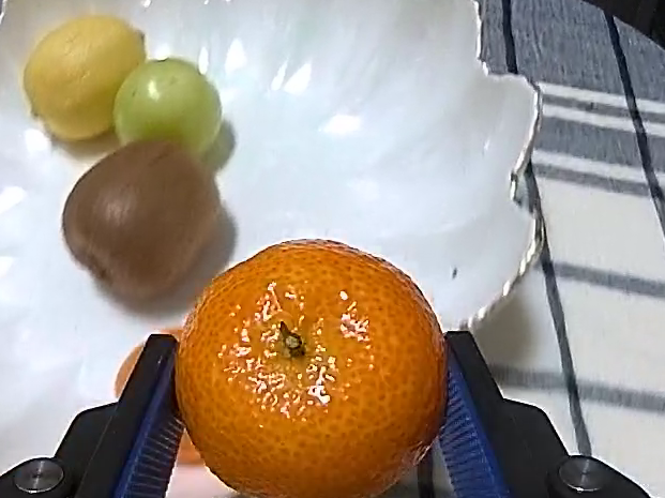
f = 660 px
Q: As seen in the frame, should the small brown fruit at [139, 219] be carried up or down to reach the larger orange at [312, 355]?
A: Down
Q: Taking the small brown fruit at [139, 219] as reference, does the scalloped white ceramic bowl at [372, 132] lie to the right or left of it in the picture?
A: Right
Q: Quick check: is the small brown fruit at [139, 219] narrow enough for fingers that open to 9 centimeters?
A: Yes
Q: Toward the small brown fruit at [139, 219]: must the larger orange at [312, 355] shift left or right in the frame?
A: Left
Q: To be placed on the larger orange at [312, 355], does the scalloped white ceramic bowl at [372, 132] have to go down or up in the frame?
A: Down
